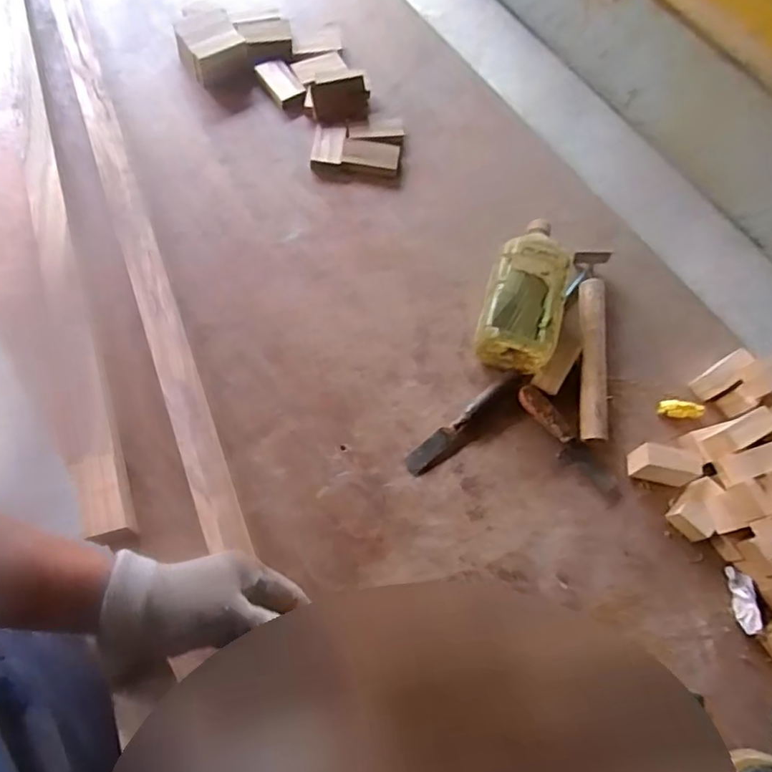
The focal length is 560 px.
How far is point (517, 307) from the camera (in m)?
0.678
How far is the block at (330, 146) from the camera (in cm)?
83.2
